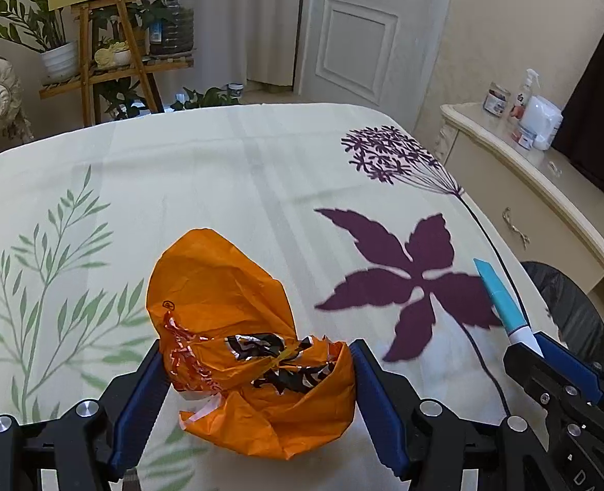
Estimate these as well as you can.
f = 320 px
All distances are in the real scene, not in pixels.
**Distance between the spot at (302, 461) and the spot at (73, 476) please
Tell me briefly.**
About 3.9 inches.

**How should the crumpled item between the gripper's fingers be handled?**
Hold it with a light, steady grip, because it looks thin and could tear or crush easily.

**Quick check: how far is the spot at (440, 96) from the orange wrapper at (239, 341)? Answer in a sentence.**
It comes to 62.4 inches.

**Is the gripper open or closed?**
Partly open, with its fingers apart

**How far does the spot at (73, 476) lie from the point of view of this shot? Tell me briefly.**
Depth: 1.5 inches.

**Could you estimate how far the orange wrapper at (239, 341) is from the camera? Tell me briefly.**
Roughly 3.6 inches from the viewpoint.

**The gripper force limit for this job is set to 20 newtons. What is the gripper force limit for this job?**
The gripper force limit is 20 newtons.

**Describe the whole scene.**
A crumpled orange wrapper sits between the gripper's blue-padded fingers, above a pale cloth printed with green leaves and dark purple plants. Behind it are potted plants on a wooden stand and a white door. On the right, a pale cabinet has some bottles and jars on top.

